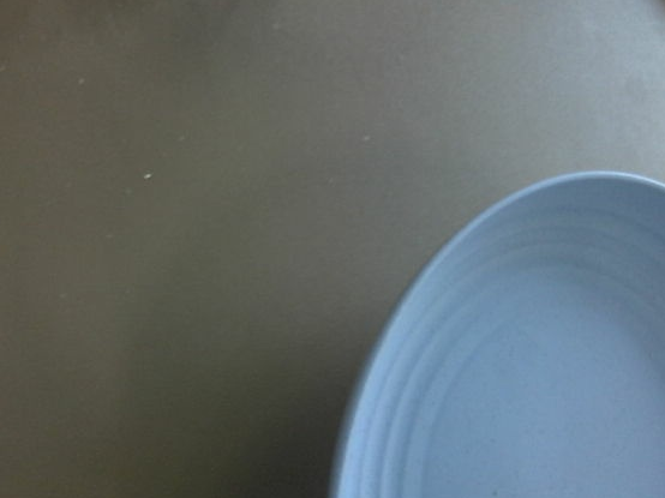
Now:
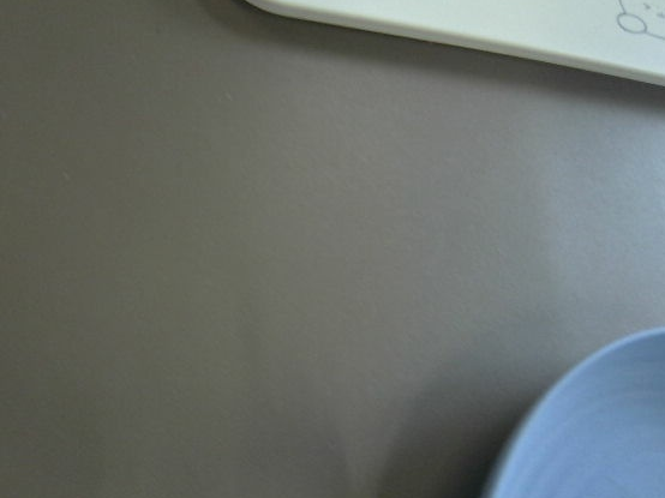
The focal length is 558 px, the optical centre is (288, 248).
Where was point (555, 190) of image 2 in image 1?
out of view
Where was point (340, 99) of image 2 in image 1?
out of view
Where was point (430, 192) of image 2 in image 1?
out of view
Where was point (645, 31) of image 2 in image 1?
out of view
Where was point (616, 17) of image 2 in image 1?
out of view
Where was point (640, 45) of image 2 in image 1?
out of view
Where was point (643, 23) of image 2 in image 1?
out of view
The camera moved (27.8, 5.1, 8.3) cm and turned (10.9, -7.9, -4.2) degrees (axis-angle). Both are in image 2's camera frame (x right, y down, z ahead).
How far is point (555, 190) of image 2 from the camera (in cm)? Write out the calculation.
In image 1: out of view, so can't triangulate
Depth: about 25.3 cm
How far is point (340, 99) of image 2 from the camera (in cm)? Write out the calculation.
In image 1: out of view, so can't triangulate
Depth: about 23.9 cm
